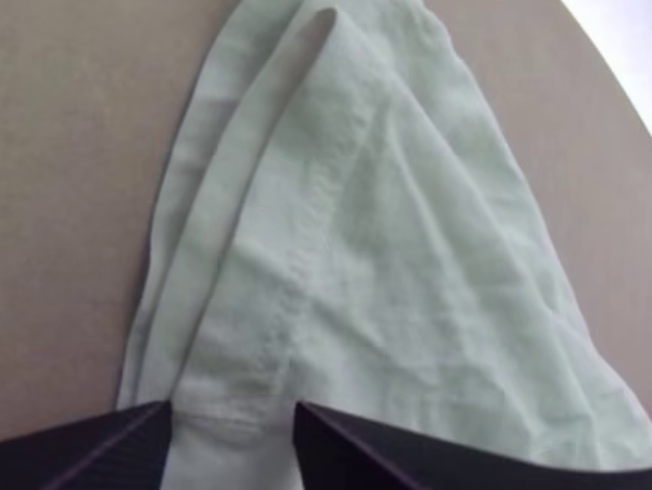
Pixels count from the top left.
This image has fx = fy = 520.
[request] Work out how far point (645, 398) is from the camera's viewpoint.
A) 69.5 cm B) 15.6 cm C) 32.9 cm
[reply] C
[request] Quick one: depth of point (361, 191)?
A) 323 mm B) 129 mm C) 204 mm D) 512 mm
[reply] B
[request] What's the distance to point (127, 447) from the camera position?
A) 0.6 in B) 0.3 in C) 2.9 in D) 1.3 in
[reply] C
